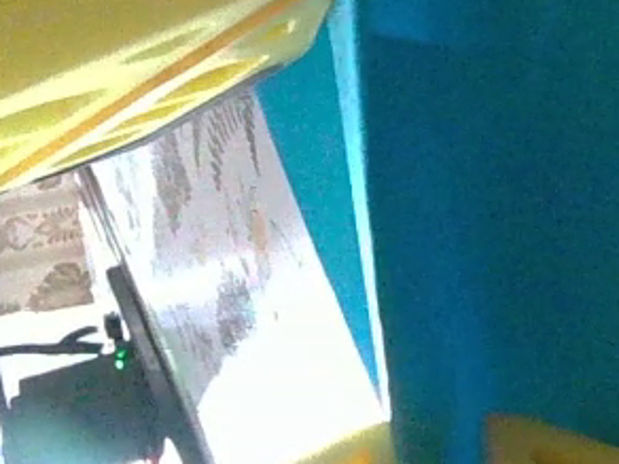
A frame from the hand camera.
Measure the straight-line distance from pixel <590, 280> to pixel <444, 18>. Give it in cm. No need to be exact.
Approximately 3 cm.
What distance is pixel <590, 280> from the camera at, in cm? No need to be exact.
Around 8 cm.
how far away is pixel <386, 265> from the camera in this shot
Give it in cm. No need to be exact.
Its depth is about 9 cm.
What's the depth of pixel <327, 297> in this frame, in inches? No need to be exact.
Its depth is about 7 in.
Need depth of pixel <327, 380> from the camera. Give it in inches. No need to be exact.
About 7 in from the camera.
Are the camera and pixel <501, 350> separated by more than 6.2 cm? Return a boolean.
True
